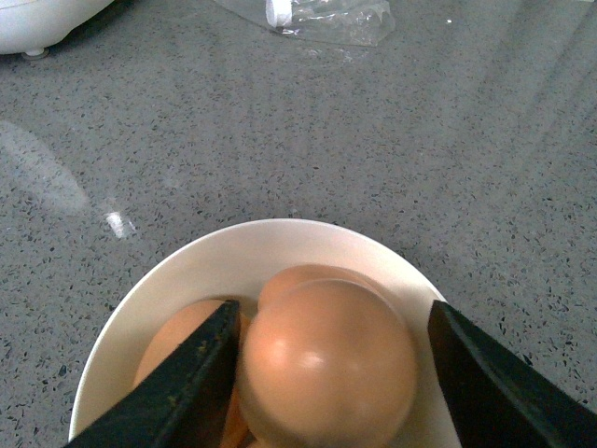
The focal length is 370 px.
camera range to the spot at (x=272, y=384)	82 mm
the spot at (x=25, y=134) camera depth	230 mm
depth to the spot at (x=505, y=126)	252 mm
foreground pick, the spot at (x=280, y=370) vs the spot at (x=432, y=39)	The spot at (x=280, y=370)
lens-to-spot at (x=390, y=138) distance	240 mm
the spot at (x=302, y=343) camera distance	83 mm
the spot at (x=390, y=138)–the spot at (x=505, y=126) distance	84 mm
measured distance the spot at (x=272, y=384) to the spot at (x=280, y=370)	3 mm
